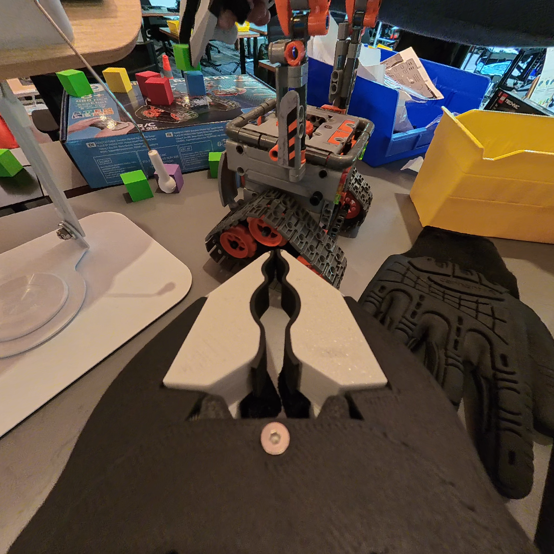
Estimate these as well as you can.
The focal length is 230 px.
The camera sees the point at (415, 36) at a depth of 107 cm.
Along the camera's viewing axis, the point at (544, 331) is 18 cm out.
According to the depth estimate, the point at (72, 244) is 23 cm from the camera.
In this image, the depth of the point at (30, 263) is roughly 22 cm.
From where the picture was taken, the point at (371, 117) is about 34 cm away.
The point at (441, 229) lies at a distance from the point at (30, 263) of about 41 cm.
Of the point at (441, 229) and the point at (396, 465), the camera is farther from the point at (441, 229).
